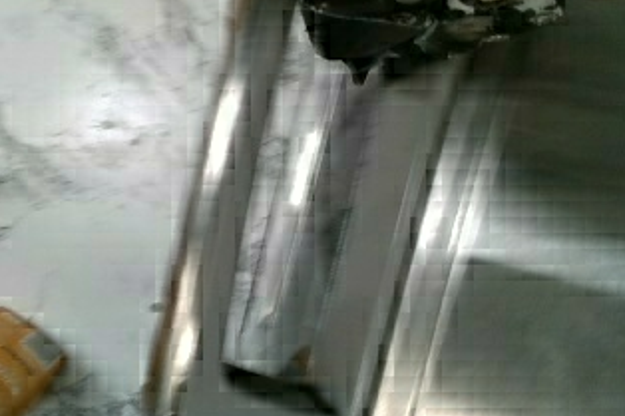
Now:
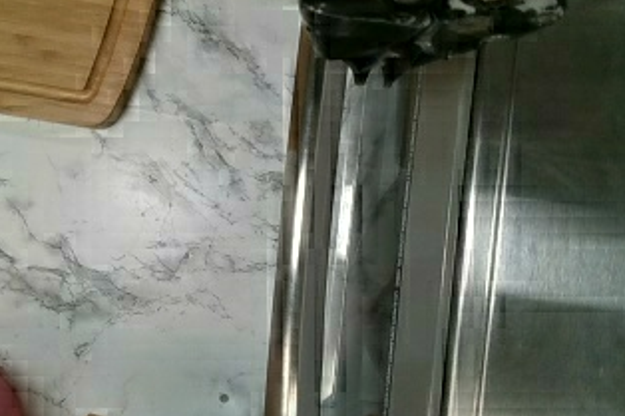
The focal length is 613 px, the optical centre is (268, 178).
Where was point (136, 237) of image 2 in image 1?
[79, 113]
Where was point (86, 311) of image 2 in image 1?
[10, 190]
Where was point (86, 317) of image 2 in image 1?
[9, 197]
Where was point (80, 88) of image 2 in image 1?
out of view
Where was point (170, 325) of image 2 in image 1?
[106, 219]
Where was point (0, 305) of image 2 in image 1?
out of view
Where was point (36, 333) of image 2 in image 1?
out of view
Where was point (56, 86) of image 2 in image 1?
out of view
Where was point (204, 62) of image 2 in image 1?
out of view
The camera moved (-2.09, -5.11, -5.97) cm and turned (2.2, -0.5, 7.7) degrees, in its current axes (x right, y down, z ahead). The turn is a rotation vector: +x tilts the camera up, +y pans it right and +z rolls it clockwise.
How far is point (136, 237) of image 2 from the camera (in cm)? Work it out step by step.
Same point in image 1: (79, 113)
Lens distortion: small
Without the rotation = (79, 113) rotated by (-2.2, 0.5, -7.7) degrees = (80, 162)
Disparity in y = 162 - 237 = -75 px
Pixels from centre = 162 - 178 = -16 px
Depth = (focal length * move down - pixels from centre * move ahead) / disparity = (613 * (-5.11) - (-16) * (-5.97)) / (-75) = (-3132.43 - 95.52) / (-75) = -3227.95 / (-75) = 43.0 cm
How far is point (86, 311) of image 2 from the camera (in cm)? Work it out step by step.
Same point in image 1: (10, 190)
Lens distortion: small
Without the rotation = (10, 190) rotated by (-2.2, 0.5, -7.7) degrees = (21, 248)
Disparity in x = 21 - 86 = -65 px
Pixels from centre = 21 - 268 = -247 px
Depth = (focal length * move right - pixels from centre * move ahead) / disparity = (613 * (-2.09) - (-247) * (-5.97)) / (-65) = (-1281.17 - 1474.59) / (-65) = -2755.76 / (-65) = 42.4 cm
